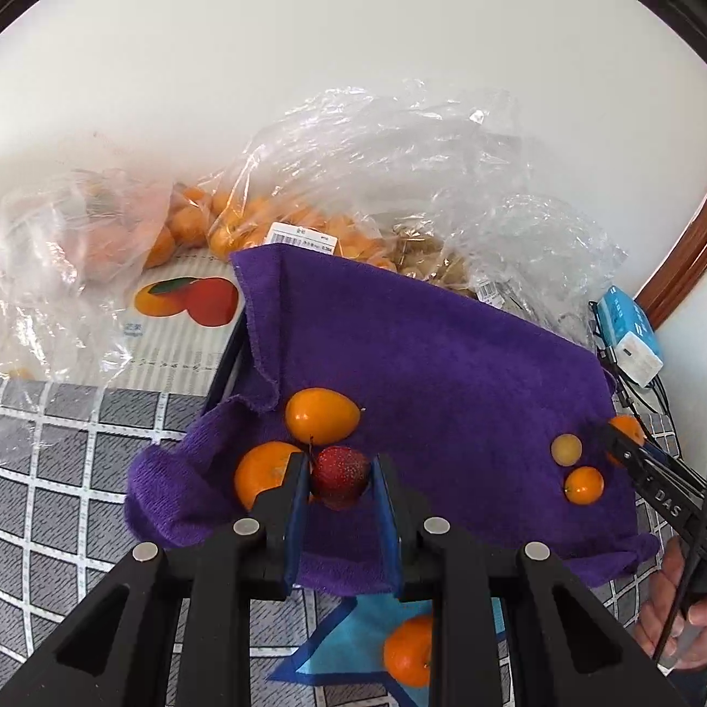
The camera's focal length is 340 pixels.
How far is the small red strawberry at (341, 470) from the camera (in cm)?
12.8
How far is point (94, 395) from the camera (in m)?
0.162
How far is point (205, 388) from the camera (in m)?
0.199
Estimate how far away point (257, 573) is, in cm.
6.4
